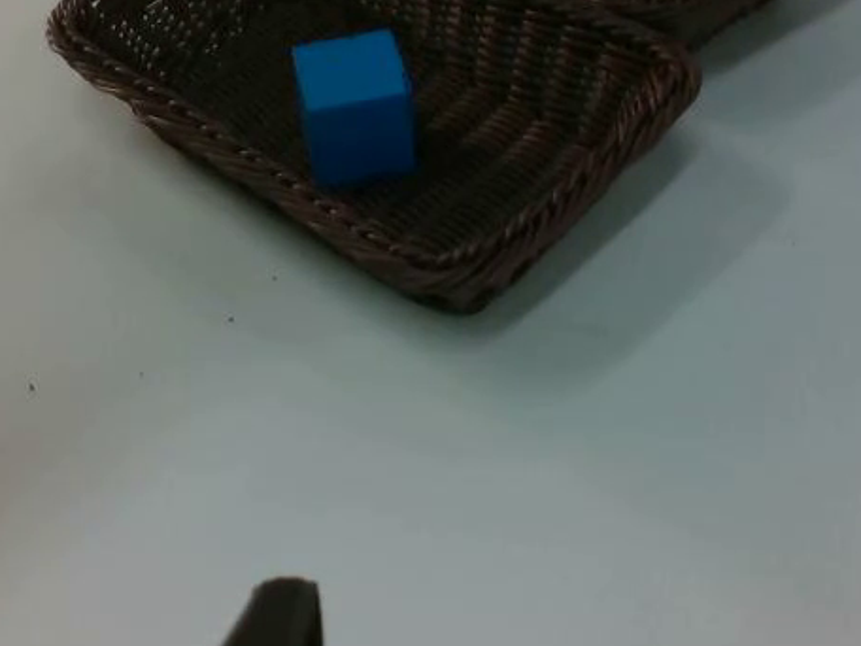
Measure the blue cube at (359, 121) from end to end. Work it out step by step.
Real span: about 6.7 cm
Opposite edges: (345, 38), (370, 177)
Span in the image = sqrt((370 - 345)^2 + (177 - 38)^2) = 141 px
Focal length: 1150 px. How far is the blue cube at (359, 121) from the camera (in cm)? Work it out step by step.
Depth = focal length * real span / span in the image = 1150 * 6.7 / 141 = 54.6 cm
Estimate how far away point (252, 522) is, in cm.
45.6
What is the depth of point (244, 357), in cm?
51.3
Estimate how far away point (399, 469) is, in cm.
47.0
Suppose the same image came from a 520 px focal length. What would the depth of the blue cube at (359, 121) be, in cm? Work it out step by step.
Depth = focal length * real span / span in the image = 520 * 6.7 / 141 = 24.7 cm
